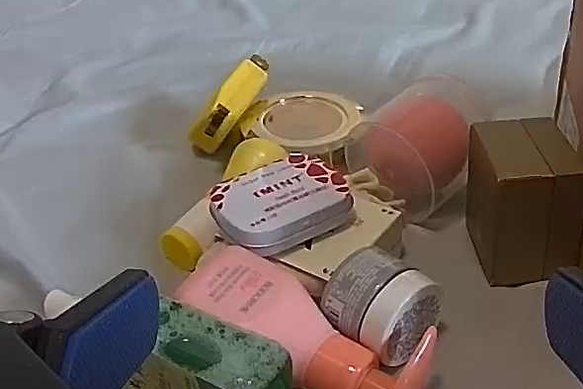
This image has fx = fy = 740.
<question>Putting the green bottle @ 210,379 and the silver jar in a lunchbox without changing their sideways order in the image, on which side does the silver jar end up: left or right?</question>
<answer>right</answer>
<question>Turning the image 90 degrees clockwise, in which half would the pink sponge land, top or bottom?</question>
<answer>bottom</answer>
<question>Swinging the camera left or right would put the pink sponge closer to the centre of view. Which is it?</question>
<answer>right</answer>
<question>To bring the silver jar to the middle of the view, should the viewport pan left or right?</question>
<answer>right</answer>
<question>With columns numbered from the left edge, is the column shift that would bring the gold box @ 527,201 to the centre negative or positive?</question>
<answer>negative</answer>
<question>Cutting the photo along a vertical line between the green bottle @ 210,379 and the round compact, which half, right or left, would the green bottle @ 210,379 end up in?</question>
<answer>left</answer>
